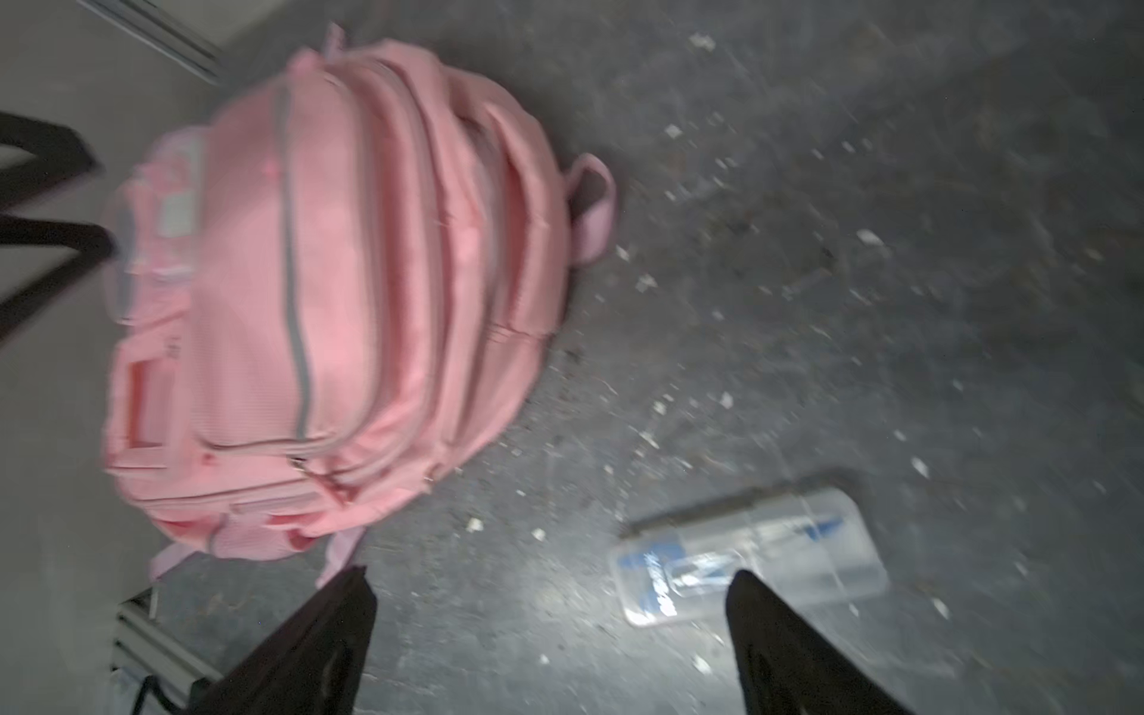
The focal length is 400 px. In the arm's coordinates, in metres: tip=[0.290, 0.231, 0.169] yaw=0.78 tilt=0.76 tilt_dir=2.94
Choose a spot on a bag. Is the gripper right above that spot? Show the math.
Bag: pixel (347, 296)
Where the gripper would land: (673, 487)
Error right in the image ≈ -0.136 m
Error up in the image ≈ 0.095 m
Image right, in the arm's axes = (cos(yaw), sin(yaw)) = (cos(0.78), sin(0.78)) = (0.711, 0.703)
Image up, in the arm's axes = (-sin(yaw), cos(yaw)) = (-0.703, 0.711)
Move = error right × image right + error up × image up = -0.136 × (0.711, 0.703) + 0.095 × (-0.703, 0.711) = (-0.163, -0.028) m
New position = tip + move = (0.290, 0.231) + (-0.163, -0.028) = (0.127, 0.203) m
Distance to move = √((-0.163)² + (-0.028)²) = 0.165 m
Lined up (within 0.02 m)? 0.165 ≥ 0.02, so no
